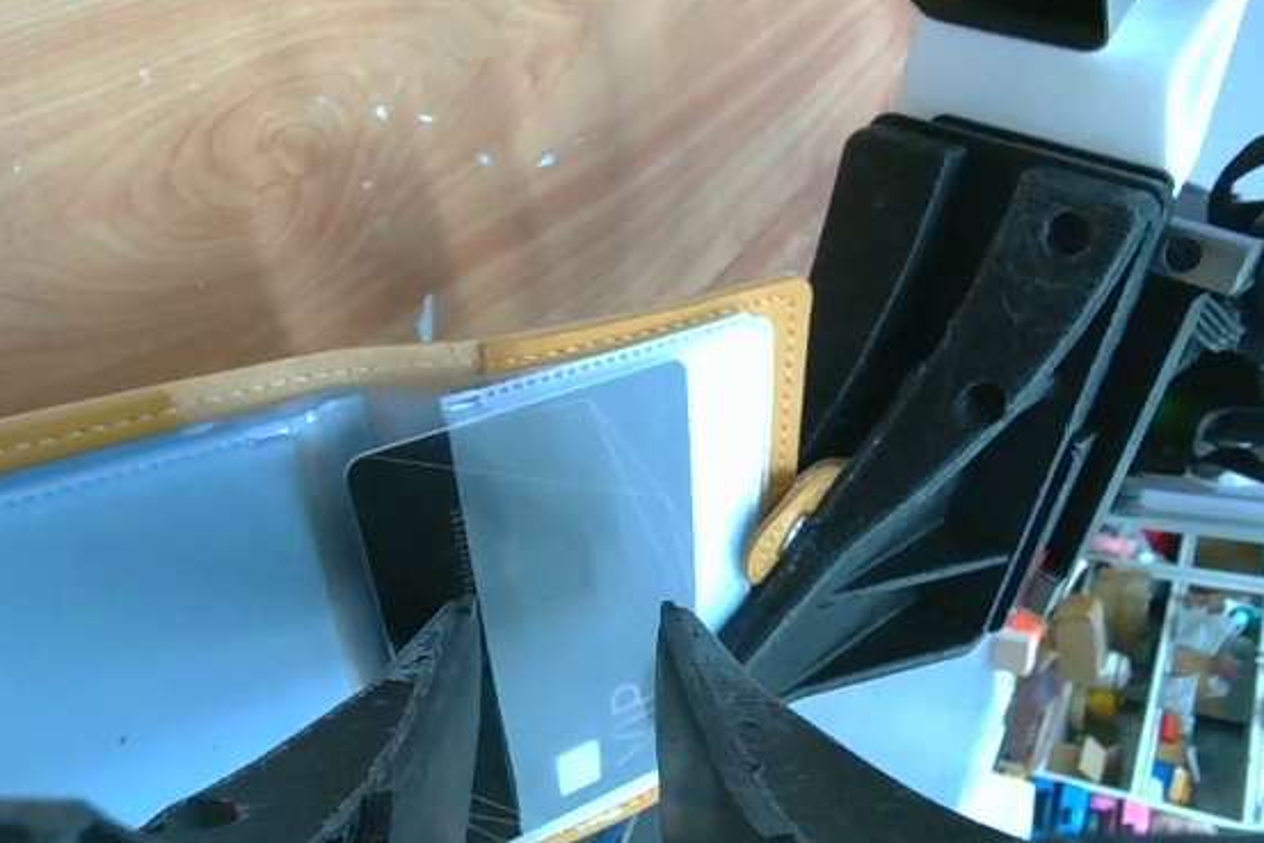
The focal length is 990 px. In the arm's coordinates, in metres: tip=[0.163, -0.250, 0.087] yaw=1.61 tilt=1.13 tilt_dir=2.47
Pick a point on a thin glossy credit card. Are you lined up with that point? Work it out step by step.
Thin glossy credit card: at (574, 519)
Spot straight below the gripper: (521, 612)
Error right in the image: about 0.006 m
Error up in the image: about 0.015 m
Image right, in the arm's axes = (cos(yaw), sin(yaw)) = (cos(1.61), sin(1.61)) = (-0.039, 0.999)
Image up, in the arm's axes = (-sin(yaw), cos(yaw)) = (-0.999, -0.039)
Move = error right * image right + error up * image up = 0.006 * (-0.039, 0.999) + 0.015 * (-0.999, -0.039) = (-0.015, 0.005) m
Goal = tip + move = (0.163, -0.250) + (-0.015, 0.005) = (0.148, -0.245) m
Length of the move = sqrt((-0.015)^2 + 0.005^2) = 0.016 m
Lined up (within 0.02 m)? 0.016 < 0.02, so yes
